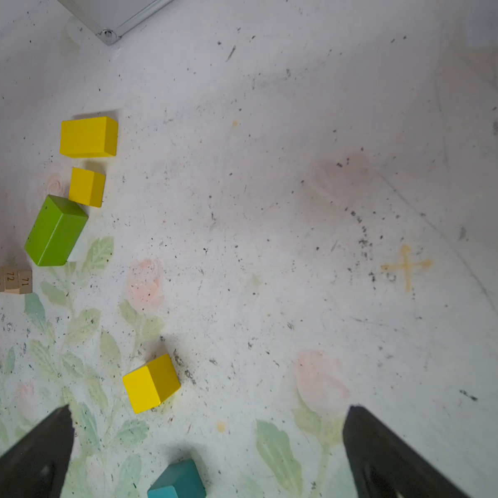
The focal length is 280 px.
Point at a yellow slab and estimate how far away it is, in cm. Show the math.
Pixel: (88, 182)
Edges: (70, 184), (103, 190)
Span in the image = √((103 − 70)² + (190 − 184)²) = 34 px
Actual span ≈ 3.3 cm
Depth = focal length × actual span / span in the image = 280 × 3.3 / 34 = 27.2 cm
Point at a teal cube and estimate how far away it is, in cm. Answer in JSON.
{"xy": [179, 483], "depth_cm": 21.7}
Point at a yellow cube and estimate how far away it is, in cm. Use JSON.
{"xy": [151, 382], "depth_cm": 21.6}
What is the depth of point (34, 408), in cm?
32.9
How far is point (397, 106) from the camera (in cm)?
17.0
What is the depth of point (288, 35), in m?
0.196
